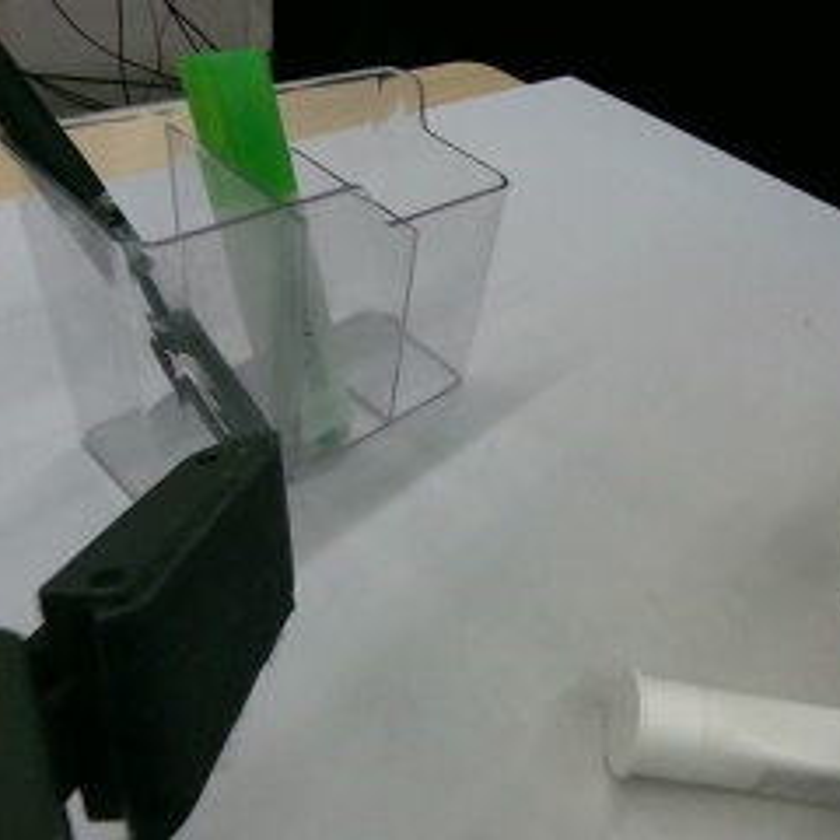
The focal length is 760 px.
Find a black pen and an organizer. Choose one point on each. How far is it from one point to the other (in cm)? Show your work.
Black pen: pixel (197, 369), depth: about 18.9 cm
Organizer: pixel (327, 281), depth: about 20.3 cm
Offset across the image: about 3.8 cm
Depth offset = 20.3 - 18.9 = 1.4 cm
Total distance = sqrt(offset across the image^2 + depth offset^2) = sqrt(3.8^2 + 1.4^2) = 4.0 cm
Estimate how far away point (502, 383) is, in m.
0.307
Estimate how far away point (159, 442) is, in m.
0.197
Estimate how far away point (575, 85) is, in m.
0.586
